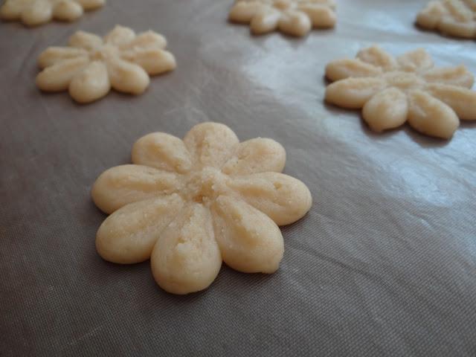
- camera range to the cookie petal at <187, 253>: 12 cm
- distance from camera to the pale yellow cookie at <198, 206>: 13 cm
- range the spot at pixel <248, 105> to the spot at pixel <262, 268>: 6 cm
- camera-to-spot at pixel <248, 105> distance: 17 cm
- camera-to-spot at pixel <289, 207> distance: 13 cm
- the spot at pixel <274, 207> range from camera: 13 cm
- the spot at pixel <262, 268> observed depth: 12 cm
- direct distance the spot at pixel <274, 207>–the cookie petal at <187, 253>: 2 cm
